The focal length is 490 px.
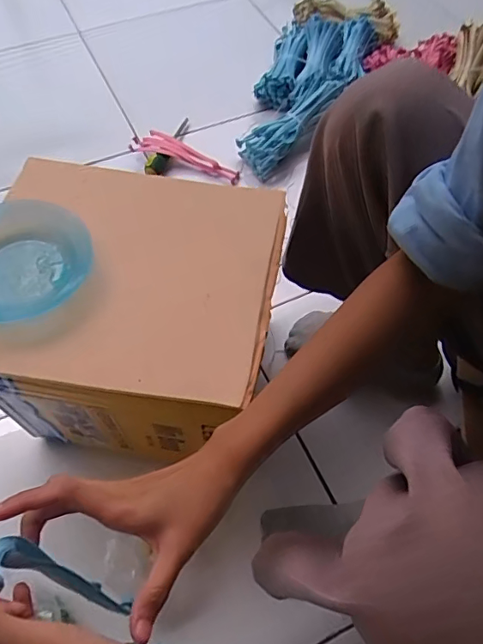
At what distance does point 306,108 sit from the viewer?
2.716 ft

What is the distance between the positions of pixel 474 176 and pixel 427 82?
0.372 ft

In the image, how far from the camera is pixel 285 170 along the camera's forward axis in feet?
2.741

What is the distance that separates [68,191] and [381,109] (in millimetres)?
311

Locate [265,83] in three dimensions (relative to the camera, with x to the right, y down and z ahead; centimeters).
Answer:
(4.3, -42.2, 87.3)

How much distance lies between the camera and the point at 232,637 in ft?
1.721

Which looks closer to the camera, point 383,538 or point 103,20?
point 383,538

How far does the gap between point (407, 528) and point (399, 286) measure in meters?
0.195

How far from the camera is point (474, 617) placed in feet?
0.627

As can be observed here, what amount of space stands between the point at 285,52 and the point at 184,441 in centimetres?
76.0

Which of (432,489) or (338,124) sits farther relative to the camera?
(338,124)

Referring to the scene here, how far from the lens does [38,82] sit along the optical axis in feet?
3.926

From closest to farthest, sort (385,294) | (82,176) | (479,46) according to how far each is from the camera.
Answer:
1. (385,294)
2. (82,176)
3. (479,46)

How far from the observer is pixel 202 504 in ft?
1.010

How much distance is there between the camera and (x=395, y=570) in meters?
0.212

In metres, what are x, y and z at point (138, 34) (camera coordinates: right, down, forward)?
(-0.232, -0.647, 1.113)

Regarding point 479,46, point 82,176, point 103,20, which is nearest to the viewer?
point 82,176

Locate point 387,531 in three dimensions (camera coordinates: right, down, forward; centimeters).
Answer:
(6.8, 9.7, 22.4)

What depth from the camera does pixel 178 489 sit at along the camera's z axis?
312 mm

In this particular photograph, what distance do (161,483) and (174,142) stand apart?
65.4 cm

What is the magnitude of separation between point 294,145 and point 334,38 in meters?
0.274

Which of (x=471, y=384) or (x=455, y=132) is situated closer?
(x=455, y=132)

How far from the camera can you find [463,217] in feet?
0.994
